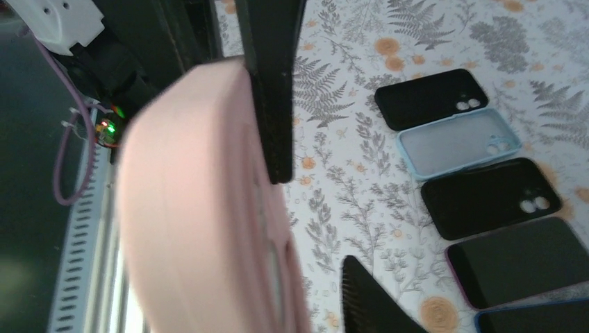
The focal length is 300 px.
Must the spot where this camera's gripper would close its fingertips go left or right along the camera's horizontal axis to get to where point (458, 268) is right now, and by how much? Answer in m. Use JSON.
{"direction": "right", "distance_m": 0.179}

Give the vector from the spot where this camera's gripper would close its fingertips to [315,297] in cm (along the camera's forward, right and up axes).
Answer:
(24.0, 2.0, -11.0)

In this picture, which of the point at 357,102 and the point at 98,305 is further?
the point at 357,102

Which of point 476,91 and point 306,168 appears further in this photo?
point 476,91

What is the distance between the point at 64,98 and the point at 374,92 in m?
0.511

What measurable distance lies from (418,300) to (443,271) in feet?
0.147

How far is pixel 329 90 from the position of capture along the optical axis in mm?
463

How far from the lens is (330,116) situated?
1.450ft

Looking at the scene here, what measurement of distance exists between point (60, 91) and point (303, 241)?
488 millimetres

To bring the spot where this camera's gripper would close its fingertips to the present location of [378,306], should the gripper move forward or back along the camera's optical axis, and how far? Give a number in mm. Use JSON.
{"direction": "back", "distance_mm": 33}

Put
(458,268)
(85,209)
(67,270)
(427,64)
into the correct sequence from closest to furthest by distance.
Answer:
(458,268) → (67,270) → (85,209) → (427,64)

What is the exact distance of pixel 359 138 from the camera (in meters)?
0.421

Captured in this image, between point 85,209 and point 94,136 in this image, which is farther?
point 94,136

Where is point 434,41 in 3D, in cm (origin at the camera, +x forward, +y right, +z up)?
(49.2, 23.0, 21.1)

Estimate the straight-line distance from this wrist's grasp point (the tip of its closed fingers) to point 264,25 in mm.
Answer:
73

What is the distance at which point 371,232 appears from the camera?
1.187 ft

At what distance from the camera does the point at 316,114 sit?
1.463ft

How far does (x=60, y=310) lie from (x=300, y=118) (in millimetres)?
385

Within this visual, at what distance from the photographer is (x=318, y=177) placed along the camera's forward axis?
1.309ft

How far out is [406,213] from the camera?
1.210ft

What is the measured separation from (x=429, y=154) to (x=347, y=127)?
116mm

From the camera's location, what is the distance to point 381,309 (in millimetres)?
62

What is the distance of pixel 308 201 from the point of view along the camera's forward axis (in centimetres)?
38.6

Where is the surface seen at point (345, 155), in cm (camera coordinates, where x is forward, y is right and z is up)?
(41.1, 6.8, 1.9)

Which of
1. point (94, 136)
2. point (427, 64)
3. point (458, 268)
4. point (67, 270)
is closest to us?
point (458, 268)

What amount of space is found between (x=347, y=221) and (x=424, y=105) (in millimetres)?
206

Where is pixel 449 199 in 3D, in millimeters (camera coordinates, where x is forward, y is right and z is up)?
(364, 189, -37)
